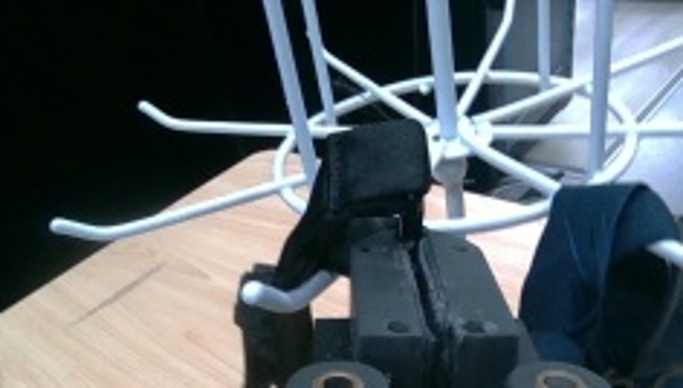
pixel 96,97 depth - 118 centimetres.
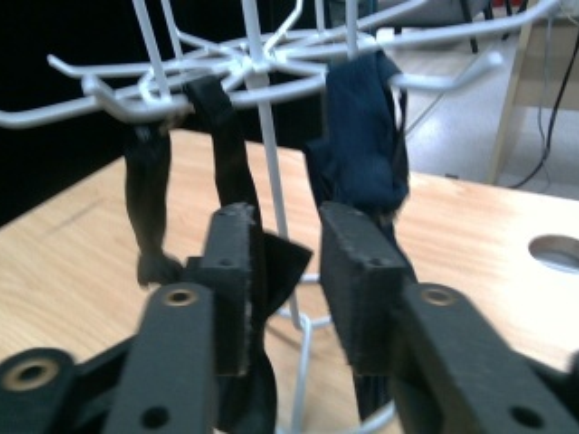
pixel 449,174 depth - 166 centimetres.
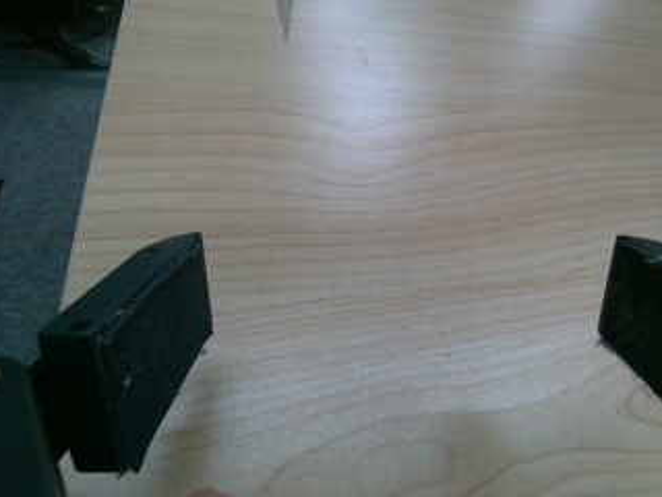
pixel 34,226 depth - 95 centimetres.
